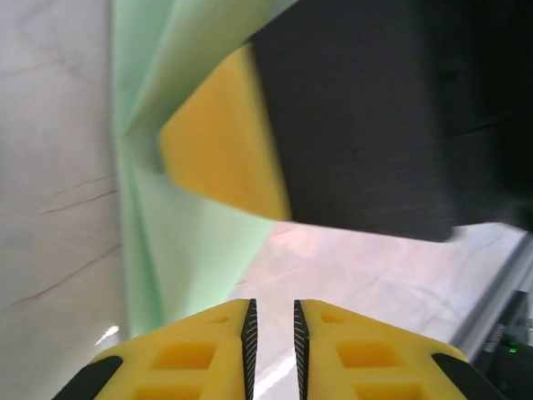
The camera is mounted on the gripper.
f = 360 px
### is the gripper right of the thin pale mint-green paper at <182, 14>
Yep.

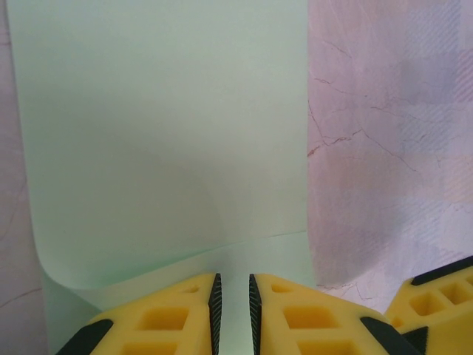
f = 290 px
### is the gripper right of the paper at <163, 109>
Yep.

